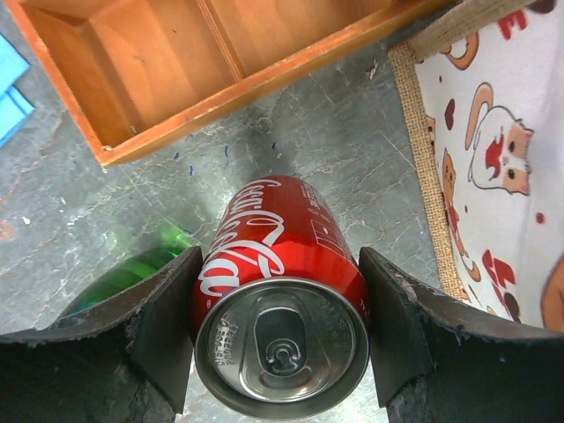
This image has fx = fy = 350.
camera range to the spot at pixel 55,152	0.23 m
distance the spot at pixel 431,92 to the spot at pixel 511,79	0.08 m
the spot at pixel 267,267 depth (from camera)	0.10 m
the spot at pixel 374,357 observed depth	0.12 m
